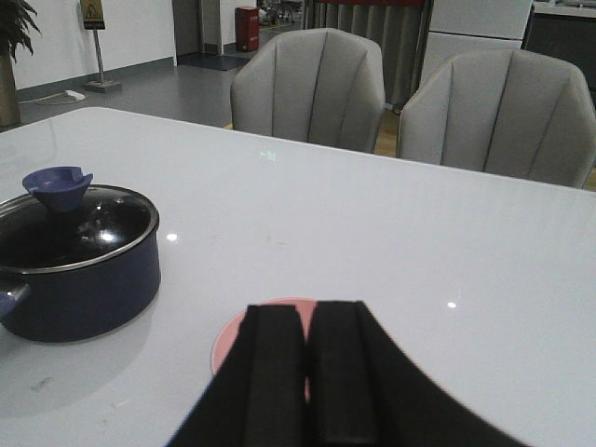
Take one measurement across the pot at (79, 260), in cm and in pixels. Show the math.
Real size ≈ 16.5 cm
Edges: (80, 169), (80, 339)
Apparent size = 339 − 169 = 170 px
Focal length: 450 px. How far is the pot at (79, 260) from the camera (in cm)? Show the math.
Depth = focal length × real size ÷ apparent size = 450 × 16.5 ÷ 170 = 43.7 cm
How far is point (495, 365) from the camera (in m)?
0.437
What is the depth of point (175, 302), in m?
0.503
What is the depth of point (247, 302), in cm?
50.6
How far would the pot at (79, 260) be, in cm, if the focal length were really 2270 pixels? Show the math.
Depth = focal length × real size ÷ apparent size = 2270 × 16.5 ÷ 170 = 220.3 cm
